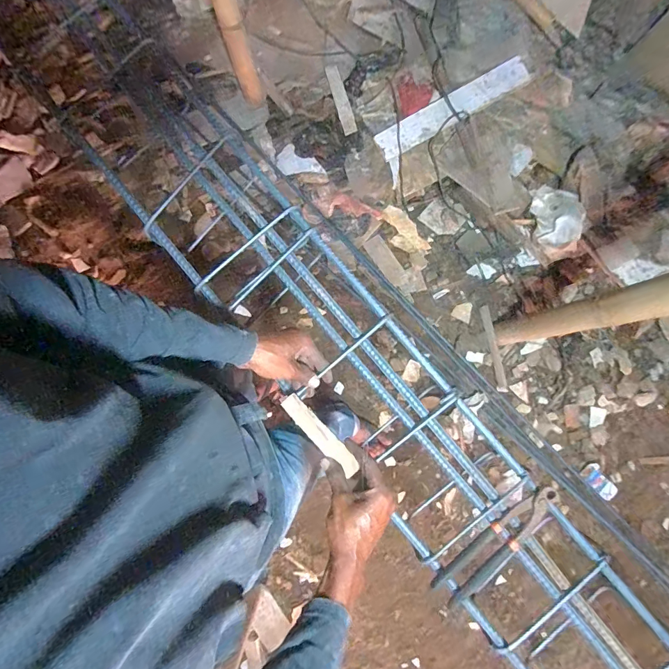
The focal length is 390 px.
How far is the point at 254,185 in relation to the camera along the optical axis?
4.913 ft

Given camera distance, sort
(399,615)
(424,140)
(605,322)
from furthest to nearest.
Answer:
(424,140) → (399,615) → (605,322)

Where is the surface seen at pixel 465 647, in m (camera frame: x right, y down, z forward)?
(0.395, 0.944, 1.174)

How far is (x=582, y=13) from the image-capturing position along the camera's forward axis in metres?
1.488

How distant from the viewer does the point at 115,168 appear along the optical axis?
4.993 feet

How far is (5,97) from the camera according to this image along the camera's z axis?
1526 millimetres

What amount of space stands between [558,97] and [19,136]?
2061mm

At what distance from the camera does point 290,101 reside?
1446 mm

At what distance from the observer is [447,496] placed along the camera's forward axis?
49.49 inches

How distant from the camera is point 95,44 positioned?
1625 millimetres

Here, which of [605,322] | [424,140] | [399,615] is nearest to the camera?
[605,322]

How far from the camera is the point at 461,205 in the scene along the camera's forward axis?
145.8 cm

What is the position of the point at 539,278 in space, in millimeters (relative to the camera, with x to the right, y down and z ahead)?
(752, -207, 1432)

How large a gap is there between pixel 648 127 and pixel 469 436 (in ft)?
4.564

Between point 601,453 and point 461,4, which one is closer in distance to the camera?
point 601,453

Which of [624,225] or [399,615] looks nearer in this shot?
[399,615]

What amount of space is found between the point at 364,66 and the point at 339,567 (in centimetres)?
154.8

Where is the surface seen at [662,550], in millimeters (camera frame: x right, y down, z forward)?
(1076, 709, 1271)

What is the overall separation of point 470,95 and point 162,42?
1254mm

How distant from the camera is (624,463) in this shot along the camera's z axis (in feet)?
4.281

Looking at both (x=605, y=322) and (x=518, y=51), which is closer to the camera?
(x=605, y=322)

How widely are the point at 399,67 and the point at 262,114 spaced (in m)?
0.531

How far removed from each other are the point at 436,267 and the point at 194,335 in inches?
44.57
